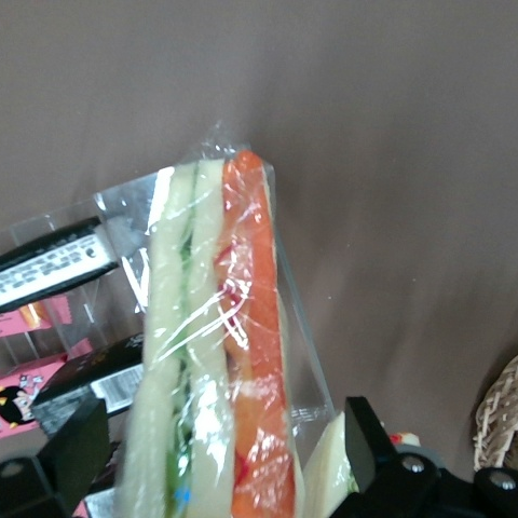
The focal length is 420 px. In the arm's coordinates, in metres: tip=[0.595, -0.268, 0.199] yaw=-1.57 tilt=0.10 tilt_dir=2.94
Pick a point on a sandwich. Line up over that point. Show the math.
Sandwich: pixel (214, 345)
Where the gripper would land: (230, 402)
Error right in the picture ≈ -0.003 m
Error up in the picture ≈ 0.027 m
Picture right, in the arm's axes = (cos(yaw), sin(yaw)) = (cos(-1.57), sin(-1.57)) = (0.001, -1.000)
Picture up, in the arm's axes = (-sin(yaw), cos(yaw)) = (1.000, 0.001)
Move = error right · picture right + error up · picture up = -0.003 · (0.001, -1.000) + 0.027 · (1.000, 0.001) = (0.027, 0.003) m
Goal = tip + move = (0.595, -0.268) + (0.027, 0.003) = (0.622, -0.265) m
Distance to move = √(0.027² + 0.003²) = 0.027 m
Lined up before moving (within 0.02 m)? 0.027 ≥ 0.02, so no
